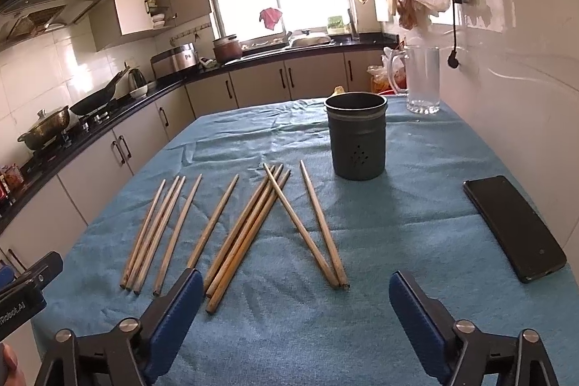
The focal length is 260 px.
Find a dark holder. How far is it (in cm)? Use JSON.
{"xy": [356, 136], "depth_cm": 29.9}
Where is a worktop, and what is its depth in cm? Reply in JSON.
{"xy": [342, 372], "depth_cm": 15.2}
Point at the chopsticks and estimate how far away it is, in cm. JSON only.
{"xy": [234, 230], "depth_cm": 29.0}
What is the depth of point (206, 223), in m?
0.319
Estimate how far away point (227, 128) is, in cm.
59.7
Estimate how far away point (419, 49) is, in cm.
43.0
